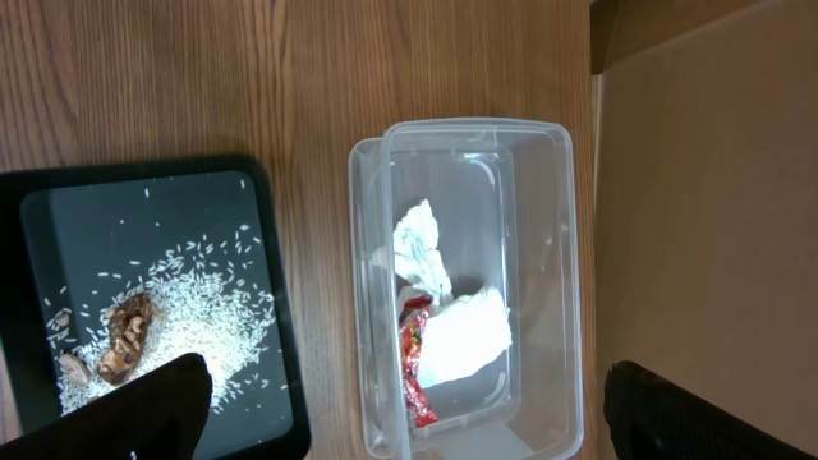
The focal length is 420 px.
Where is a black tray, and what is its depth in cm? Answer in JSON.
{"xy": [78, 222], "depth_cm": 31.8}
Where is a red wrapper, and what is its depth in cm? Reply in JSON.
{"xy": [418, 306], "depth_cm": 37.9}
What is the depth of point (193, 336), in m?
0.352
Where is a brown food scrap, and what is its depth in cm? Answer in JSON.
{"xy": [132, 314], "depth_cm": 32.0}
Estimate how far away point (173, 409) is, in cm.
8.1
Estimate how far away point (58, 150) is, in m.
0.314
